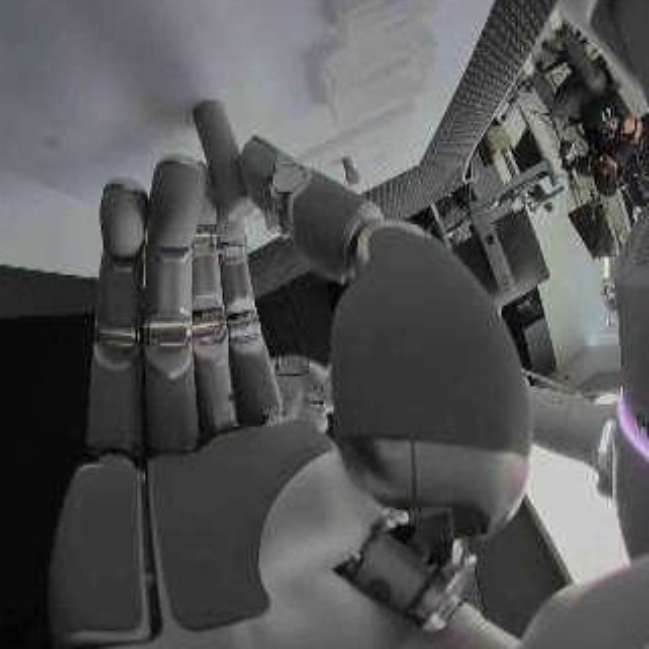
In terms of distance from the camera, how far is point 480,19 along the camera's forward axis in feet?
0.438

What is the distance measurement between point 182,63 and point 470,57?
0.238 meters

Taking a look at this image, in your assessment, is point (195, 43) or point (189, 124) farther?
point (189, 124)

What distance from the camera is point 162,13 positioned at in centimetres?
5.8

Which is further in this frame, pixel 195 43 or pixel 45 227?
pixel 45 227

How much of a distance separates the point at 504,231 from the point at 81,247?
1.610 metres

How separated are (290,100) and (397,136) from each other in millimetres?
158

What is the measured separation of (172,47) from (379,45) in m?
0.120

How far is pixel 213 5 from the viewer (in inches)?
2.65

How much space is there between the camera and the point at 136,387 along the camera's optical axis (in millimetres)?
76

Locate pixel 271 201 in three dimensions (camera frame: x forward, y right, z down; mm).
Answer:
(93, -19, -36)

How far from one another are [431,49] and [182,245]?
0.652 ft

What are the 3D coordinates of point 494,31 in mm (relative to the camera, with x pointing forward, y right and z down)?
(151, 155, -186)

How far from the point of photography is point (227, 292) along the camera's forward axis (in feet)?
0.366

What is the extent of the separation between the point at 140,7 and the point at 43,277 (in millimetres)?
237

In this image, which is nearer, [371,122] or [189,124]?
[189,124]

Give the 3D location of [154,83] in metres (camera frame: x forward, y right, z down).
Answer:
(0.081, -0.072, -0.081)

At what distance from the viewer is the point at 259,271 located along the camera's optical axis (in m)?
0.559

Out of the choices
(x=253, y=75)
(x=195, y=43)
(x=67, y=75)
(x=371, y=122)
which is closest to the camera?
(x=67, y=75)

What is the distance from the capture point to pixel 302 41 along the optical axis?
107mm

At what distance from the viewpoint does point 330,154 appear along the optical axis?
0.692 feet

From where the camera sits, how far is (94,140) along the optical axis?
8.4 cm

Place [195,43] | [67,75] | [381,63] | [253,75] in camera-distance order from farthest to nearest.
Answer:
1. [381,63]
2. [253,75]
3. [195,43]
4. [67,75]
